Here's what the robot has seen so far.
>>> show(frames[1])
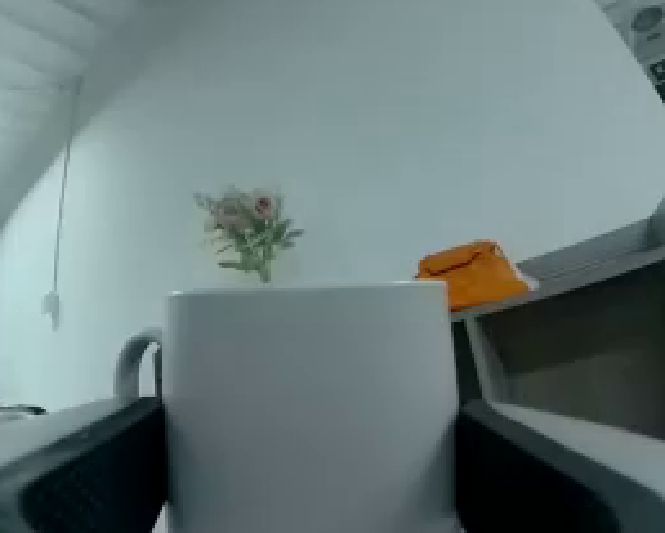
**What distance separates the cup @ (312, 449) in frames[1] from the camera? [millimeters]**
69 millimeters

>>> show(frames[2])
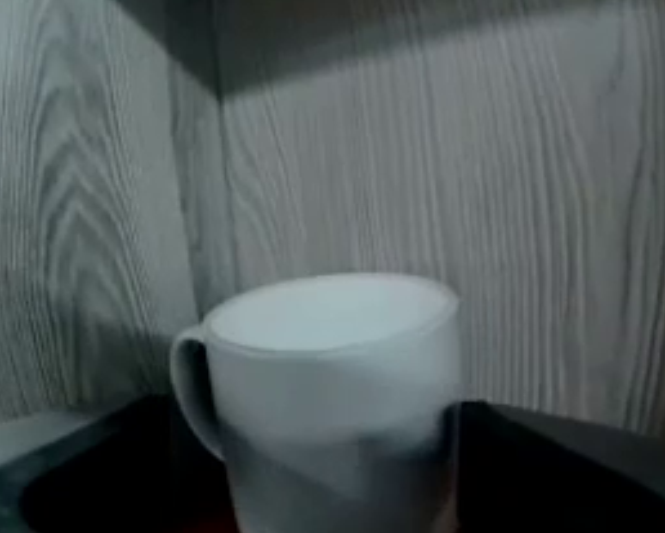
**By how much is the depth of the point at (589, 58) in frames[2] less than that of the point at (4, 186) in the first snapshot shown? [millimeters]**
2215 millimeters

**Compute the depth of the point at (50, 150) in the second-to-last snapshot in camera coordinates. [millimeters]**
1779 millimeters

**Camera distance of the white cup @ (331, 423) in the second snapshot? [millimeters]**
69 millimeters

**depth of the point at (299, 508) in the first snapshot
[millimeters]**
68 millimeters

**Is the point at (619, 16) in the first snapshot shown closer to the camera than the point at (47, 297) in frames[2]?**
nope

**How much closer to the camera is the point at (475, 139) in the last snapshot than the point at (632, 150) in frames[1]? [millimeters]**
313 millimeters

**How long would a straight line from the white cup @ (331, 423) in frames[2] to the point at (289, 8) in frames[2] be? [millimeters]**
170 millimeters

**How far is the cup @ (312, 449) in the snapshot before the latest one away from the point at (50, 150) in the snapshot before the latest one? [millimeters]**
2391 millimeters

